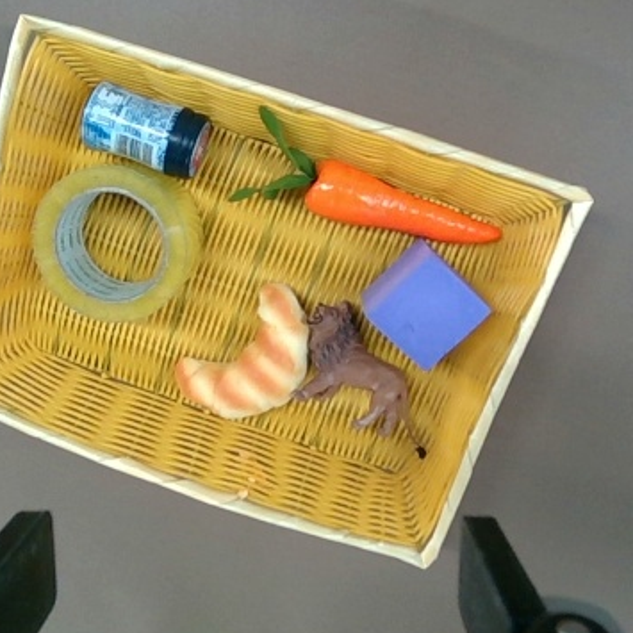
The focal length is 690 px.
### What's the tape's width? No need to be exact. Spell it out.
Twelve centimetres.

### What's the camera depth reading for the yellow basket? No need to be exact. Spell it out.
Fifty-five centimetres.

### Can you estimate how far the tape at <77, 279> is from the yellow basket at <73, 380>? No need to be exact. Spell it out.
Ten centimetres.

